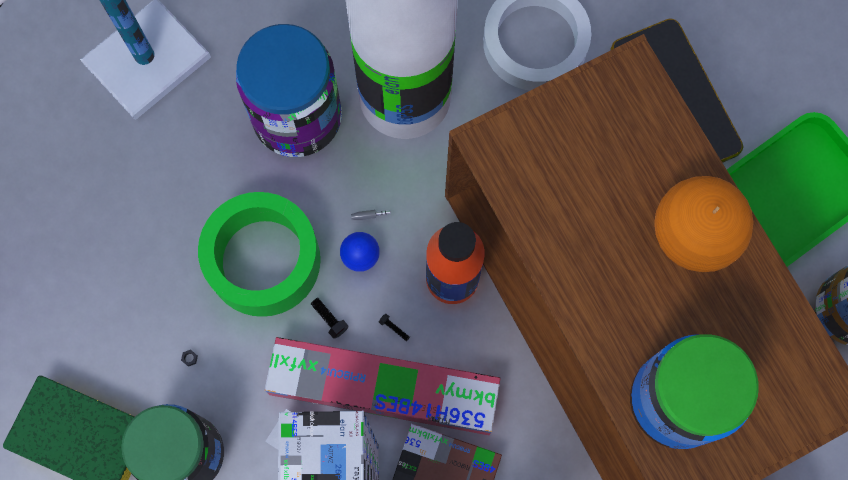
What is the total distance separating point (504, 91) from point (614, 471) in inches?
14.55

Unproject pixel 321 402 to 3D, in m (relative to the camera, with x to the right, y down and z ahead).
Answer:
(-0.090, 0.143, 1.035)

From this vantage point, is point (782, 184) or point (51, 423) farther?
point (782, 184)

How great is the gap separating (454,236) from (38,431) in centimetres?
40.1

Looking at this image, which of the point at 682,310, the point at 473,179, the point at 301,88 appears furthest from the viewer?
the point at 473,179

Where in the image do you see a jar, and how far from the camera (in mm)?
(289, 90), 997 mm

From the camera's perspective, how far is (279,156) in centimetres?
111.4

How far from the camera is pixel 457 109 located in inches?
44.32

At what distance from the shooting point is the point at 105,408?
1.022 meters

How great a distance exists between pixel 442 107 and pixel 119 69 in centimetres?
31.0

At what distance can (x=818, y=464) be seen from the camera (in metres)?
1.045

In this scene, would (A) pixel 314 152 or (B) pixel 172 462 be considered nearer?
(B) pixel 172 462

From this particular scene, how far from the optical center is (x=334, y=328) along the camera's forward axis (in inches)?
41.64

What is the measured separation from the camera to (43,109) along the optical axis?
112.4cm

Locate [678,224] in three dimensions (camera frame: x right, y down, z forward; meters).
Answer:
(0.184, -0.011, 0.850)

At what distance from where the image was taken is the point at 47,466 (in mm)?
1010

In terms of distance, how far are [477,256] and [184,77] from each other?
1.168ft

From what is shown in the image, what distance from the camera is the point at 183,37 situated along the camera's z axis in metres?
1.127
